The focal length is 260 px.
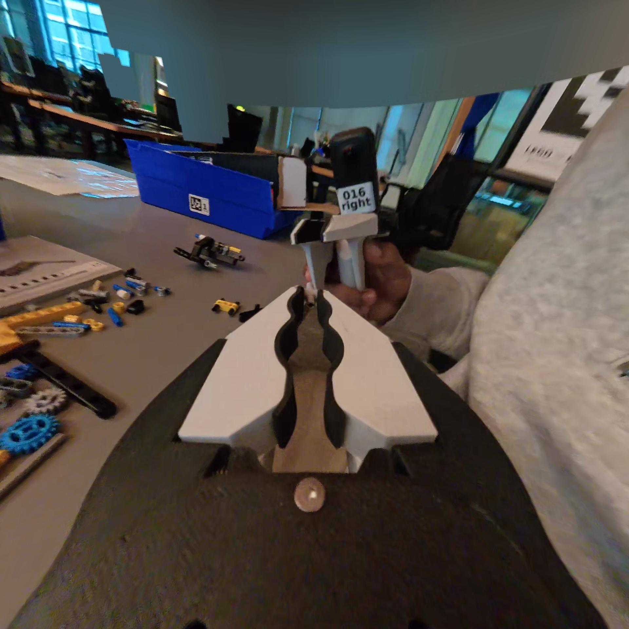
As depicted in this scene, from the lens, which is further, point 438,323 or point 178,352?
point 438,323

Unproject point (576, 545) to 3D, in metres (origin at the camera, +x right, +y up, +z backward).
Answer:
(0.086, -0.075, -0.086)

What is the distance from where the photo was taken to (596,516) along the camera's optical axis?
0.080m

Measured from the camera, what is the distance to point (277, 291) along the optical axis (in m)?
0.342

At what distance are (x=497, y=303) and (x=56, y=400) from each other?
0.273 metres

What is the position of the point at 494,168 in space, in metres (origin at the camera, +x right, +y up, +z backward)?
(0.379, 0.308, -0.555)

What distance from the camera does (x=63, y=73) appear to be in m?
3.537

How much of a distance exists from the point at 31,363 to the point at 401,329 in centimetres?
30.6

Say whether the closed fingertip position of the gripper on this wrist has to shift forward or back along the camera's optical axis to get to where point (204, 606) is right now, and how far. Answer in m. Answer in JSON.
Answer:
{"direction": "back", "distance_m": 0.115}

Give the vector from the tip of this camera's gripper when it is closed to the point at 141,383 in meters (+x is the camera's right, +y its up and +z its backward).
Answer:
(-0.121, -0.063, -0.032)

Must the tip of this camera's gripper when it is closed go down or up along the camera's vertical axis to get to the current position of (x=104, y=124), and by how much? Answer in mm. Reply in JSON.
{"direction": "up", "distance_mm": 1261}

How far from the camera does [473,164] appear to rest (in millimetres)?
1950

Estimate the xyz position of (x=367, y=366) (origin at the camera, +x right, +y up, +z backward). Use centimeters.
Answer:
(1.7, -1.7, -8.4)

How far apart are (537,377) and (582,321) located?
0.033 metres

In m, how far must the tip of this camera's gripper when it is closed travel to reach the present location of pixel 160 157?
0.483

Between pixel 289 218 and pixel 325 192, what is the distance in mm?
1321

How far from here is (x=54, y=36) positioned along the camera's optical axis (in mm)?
4940

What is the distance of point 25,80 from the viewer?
9.776 feet

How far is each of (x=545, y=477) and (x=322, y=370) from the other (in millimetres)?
160

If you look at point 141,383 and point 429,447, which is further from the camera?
point 141,383

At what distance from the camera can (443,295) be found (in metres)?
0.285

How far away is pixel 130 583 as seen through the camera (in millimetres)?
40

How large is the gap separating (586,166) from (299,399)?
0.765 feet

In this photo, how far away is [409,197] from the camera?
2.331 metres

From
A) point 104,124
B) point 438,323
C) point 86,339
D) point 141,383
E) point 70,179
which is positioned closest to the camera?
point 141,383

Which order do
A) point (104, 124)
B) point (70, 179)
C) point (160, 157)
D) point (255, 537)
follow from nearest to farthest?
1. point (255, 537)
2. point (160, 157)
3. point (70, 179)
4. point (104, 124)
